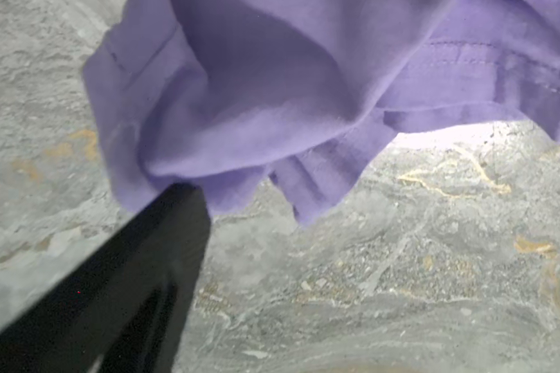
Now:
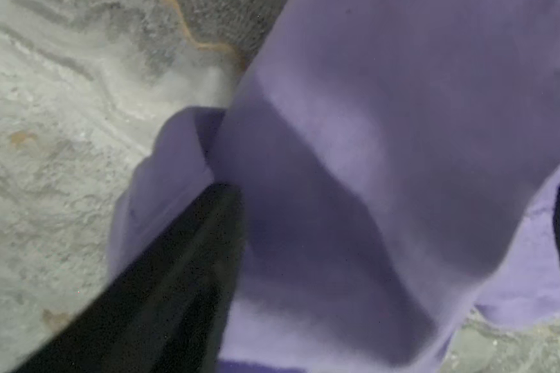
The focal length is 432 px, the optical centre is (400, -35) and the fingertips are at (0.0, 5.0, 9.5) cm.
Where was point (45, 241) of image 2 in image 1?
out of view
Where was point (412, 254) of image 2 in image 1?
[351, 46]
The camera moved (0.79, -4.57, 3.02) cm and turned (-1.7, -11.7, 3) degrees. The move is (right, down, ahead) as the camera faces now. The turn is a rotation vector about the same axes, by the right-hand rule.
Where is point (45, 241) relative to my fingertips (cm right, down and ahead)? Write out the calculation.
Same point in image 1: out of view, so can't triangulate
Depth by eye ≈ 15.6 cm
Right of the camera ≈ -12.8 cm
Down from the camera ≈ 9.4 cm
Offset = (right, down, depth) − fingertips = (-12.8, 9.4, 15.6) − (0.0, 5.0, 9.5) = (-12.8, 4.4, 6.1) cm
Between the fingers? no
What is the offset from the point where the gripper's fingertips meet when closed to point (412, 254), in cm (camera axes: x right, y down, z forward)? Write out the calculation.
Same point in image 1: (351, 46)
Lens distortion: small
Corrected for the turn = (351, 46) rotated by (1.7, 11.7, -3) degrees = (443, 33)
Disparity in y = 33 − 254 = -221 px
Pixels from centre = 33 − (-35) = 68 px
Depth = (focal length × move down − pixels from centre × move ahead) / disparity = (432 × (-4.57) − 68 × 3.02) / (-221) = (-1974.24 − 205.36) / (-221) = -2179.6 / (-221) = 9.9 cm
Right of the camera ≈ 0.3 cm
Down from the camera ≈ 6.2 cm
Offset = (right, down, depth) − fingertips = (0.3, 6.2, 9.9) − (0.0, 5.0, 9.5) = (0.3, 1.2, 0.4) cm
Between the fingers? maybe
